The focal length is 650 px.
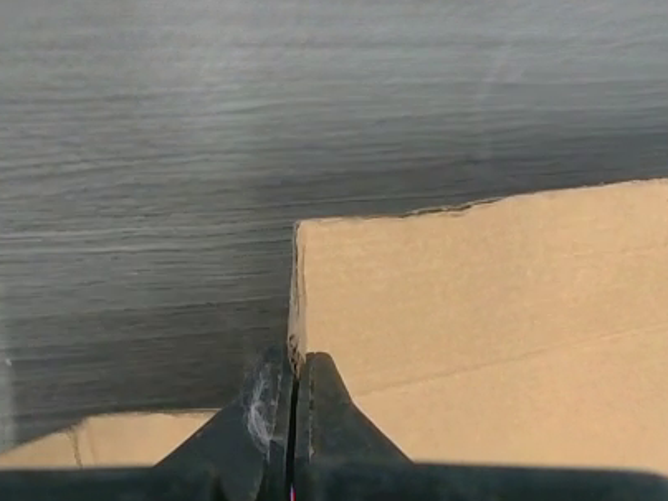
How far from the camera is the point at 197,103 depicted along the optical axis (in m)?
0.251

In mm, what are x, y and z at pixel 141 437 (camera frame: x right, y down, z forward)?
(-76, 73, 247)

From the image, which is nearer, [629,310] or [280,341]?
[629,310]

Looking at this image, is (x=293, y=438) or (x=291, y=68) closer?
(x=293, y=438)

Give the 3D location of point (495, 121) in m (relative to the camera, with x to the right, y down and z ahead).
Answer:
(0.070, -0.056, 0.290)

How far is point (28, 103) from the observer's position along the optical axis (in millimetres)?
233

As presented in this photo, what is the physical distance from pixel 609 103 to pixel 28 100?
24.9 cm

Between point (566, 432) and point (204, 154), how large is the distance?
0.579ft

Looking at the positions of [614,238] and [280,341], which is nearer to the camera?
[614,238]

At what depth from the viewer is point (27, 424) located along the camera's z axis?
239mm

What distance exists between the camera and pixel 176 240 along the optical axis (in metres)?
0.252

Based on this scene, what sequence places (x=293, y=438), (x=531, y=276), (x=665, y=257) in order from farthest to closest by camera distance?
(x=665, y=257), (x=531, y=276), (x=293, y=438)

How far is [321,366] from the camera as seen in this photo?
0.429ft

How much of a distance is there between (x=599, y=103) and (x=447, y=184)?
0.277 ft

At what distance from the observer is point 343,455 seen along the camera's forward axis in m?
0.085

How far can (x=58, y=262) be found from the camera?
239 millimetres

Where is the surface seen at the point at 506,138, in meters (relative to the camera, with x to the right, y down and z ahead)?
(0.076, -0.049, 0.292)

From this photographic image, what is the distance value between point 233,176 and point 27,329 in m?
0.099

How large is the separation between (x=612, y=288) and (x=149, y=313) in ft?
0.565

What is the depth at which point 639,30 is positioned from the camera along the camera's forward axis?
1.014ft

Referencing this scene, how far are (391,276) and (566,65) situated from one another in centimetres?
16.4

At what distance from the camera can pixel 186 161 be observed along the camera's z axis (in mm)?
251

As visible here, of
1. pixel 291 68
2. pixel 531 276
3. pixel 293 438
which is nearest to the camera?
pixel 293 438
